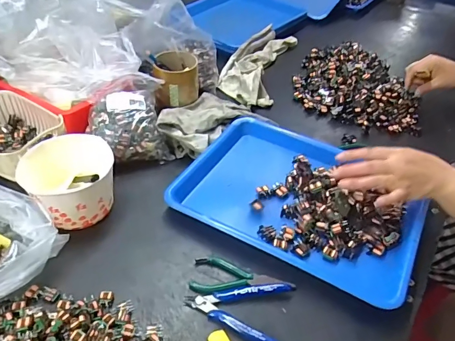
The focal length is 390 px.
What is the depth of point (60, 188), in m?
0.489
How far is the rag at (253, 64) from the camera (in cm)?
85.6
